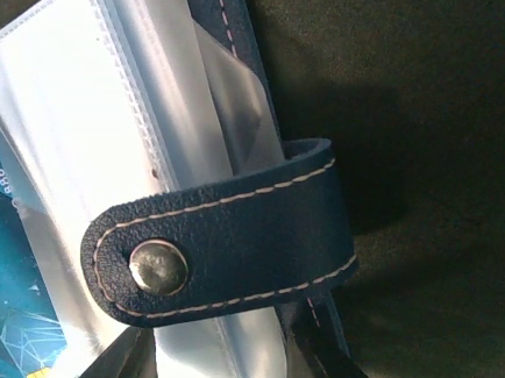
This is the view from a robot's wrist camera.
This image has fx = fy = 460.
wrist view, fingers at the snap strap located at (214,245), up or down?
Up
Can you tell how far the snap strap located at (214,245) is from the camera (mm)?
Around 69 millimetres
